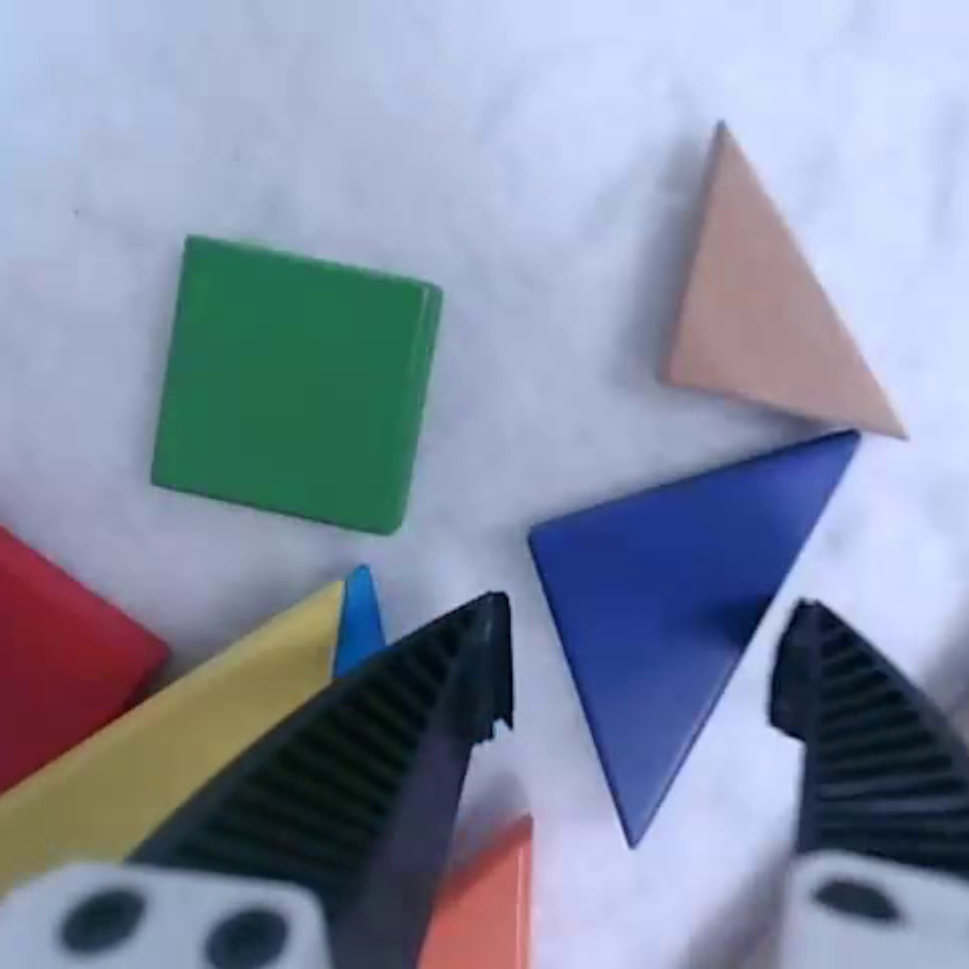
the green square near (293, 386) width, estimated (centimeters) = 3.5
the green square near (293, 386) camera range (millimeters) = 123
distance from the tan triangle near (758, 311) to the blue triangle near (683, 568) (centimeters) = 3.7
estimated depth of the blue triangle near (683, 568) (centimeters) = 12.9
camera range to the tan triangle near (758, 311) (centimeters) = 11.9
